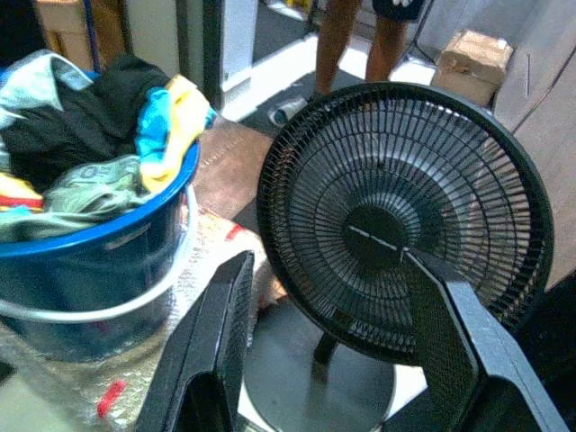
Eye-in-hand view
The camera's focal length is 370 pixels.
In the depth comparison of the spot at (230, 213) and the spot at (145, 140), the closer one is the spot at (145, 140).
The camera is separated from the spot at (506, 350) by 0.07 metres.
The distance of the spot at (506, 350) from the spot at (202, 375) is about 0.06 metres.
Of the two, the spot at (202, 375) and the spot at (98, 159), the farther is the spot at (98, 159).
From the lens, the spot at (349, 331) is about 0.50 metres away.
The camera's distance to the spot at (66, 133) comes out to 0.41 metres.
